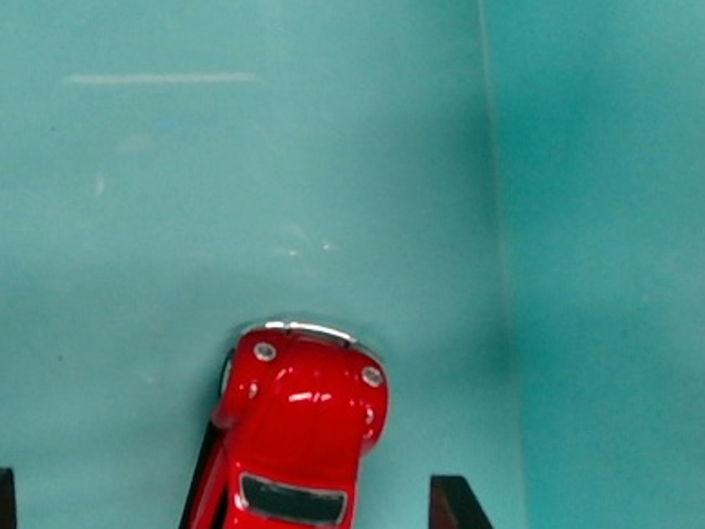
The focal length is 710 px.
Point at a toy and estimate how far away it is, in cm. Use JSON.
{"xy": [282, 491], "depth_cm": 18.4}
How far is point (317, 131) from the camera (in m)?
0.198
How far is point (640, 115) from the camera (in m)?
0.147
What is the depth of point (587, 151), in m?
0.167
